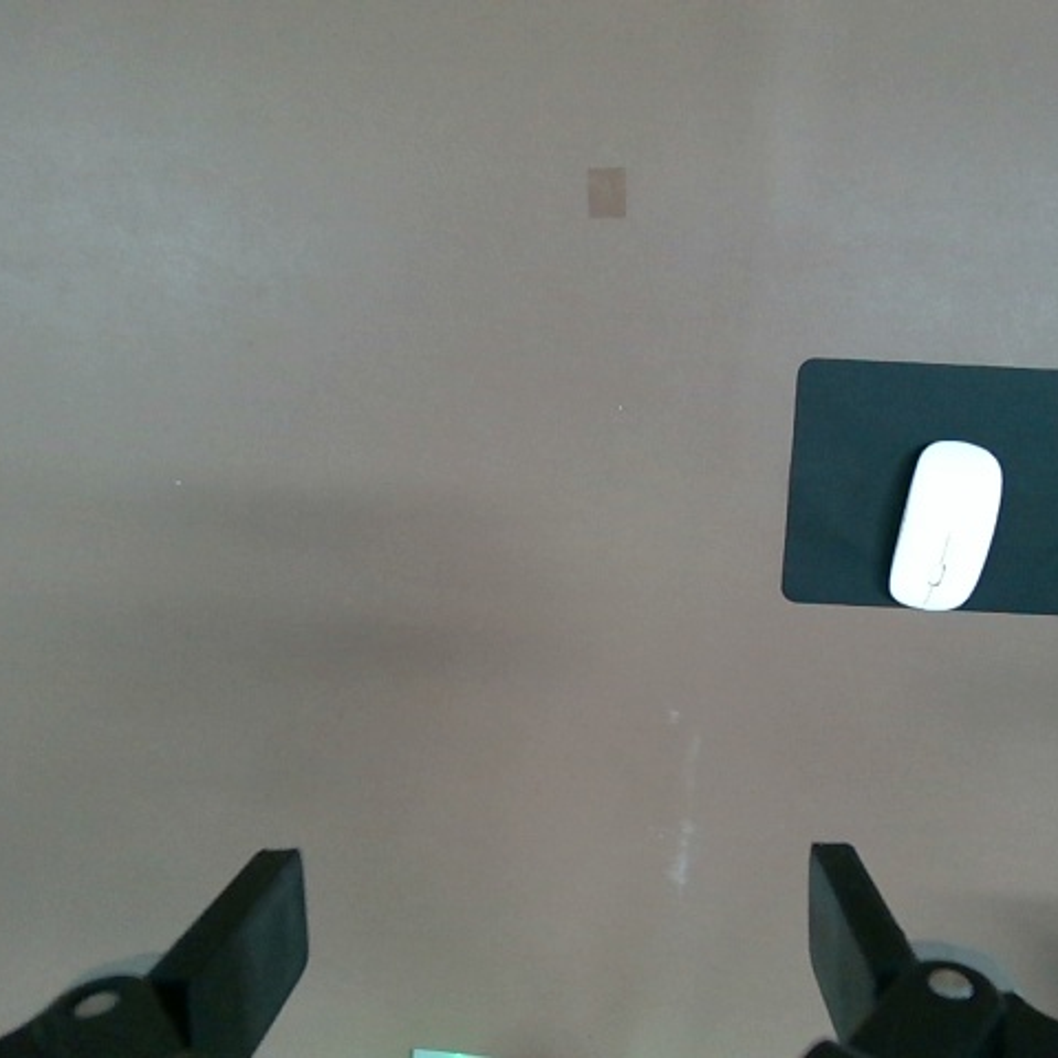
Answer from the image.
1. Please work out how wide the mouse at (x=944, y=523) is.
~5.9cm
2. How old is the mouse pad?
The photo doesn't show how old the mouse pad is, so I can't tell.
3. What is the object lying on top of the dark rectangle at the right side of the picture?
It is a white computer mouse.
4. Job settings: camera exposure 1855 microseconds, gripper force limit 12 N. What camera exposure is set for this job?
1855 microseconds
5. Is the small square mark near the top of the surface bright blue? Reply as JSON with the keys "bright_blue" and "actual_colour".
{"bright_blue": false, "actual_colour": "brown"}
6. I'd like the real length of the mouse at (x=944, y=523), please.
~11.0cm
